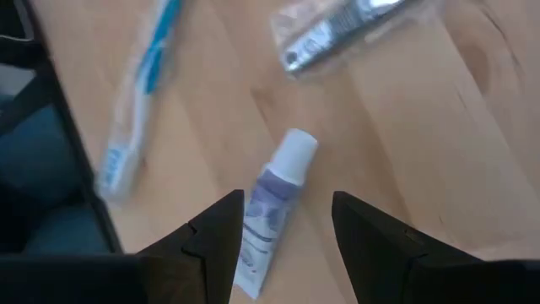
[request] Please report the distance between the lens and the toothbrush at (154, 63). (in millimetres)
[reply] 167 mm.
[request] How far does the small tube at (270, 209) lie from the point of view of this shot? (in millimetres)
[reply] 131 mm.
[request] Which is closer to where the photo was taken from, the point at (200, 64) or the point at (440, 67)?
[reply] The point at (440, 67).
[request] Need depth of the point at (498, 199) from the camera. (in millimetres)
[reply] 109 mm.
